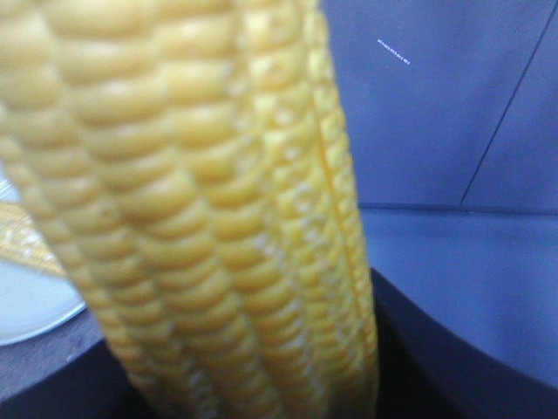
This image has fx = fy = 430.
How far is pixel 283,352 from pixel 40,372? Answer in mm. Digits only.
327
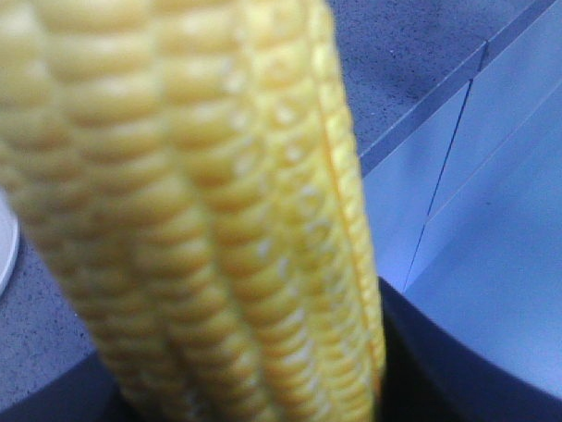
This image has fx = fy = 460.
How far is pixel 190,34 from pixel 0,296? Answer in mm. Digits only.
383
